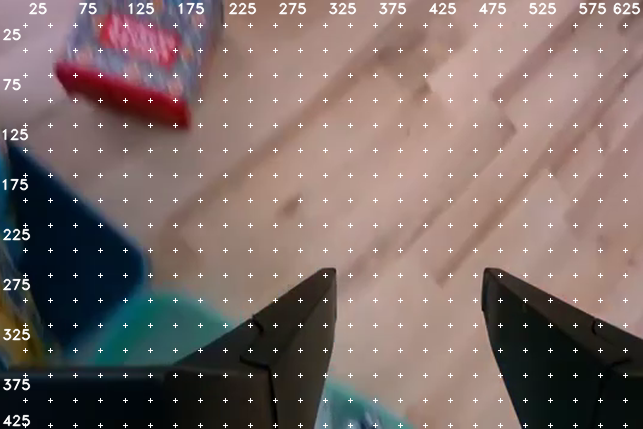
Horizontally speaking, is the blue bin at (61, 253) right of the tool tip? No.
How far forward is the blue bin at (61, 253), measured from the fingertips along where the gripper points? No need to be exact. 4 inches more.
